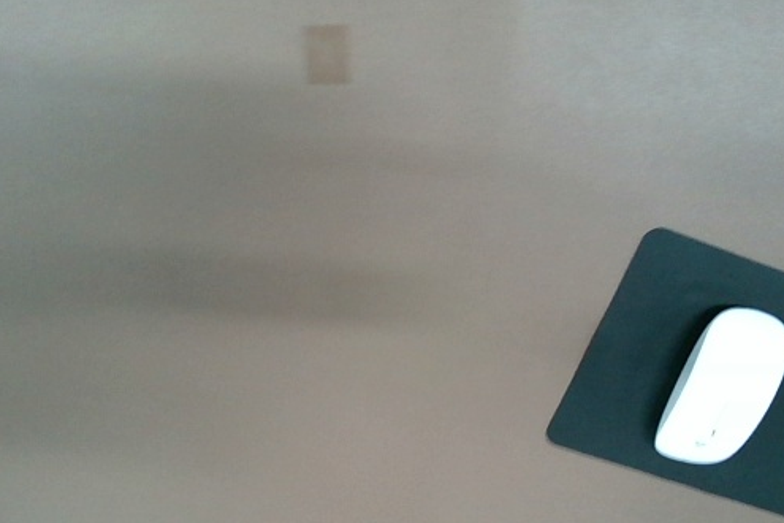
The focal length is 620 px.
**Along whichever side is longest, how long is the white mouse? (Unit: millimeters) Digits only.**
111

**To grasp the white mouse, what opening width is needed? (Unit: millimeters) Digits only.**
59

